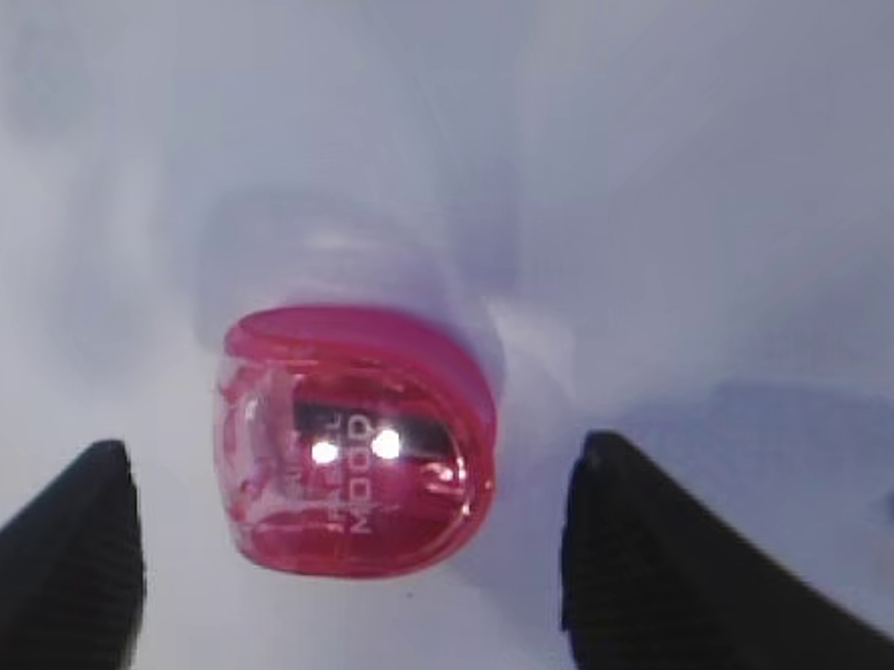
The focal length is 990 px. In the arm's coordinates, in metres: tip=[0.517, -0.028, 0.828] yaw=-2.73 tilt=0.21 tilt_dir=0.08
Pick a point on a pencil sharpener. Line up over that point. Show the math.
Pencil sharpener: at (355, 465)
Where the gripper would land: (364, 402)
Offset right in the image ≈ -0.001 m
Offset up in the image ≈ -0.009 m
Image right, in the arm's axes = (cos(yaw), sin(yaw)) = (cos(-2.73), sin(-2.73)) = (-0.916, -0.400)
Image up, in the arm's axes = (-sin(yaw), cos(yaw)) = (0.400, -0.916)
Move = offset right × image right + offset up × image up = -0.001 × (-0.916, -0.400) + (-0.009) × (0.400, -0.916) = (-0.003, 0.009) m
Target = tip + move = (0.517, -0.028) + (-0.003, 0.009) = (0.514, -0.019) m
Distance to move = √((-0.003)² + 0.009²) = 0.009 m
Lined up before the move (within 0.02 m)? 0.009 < 0.02, so yes
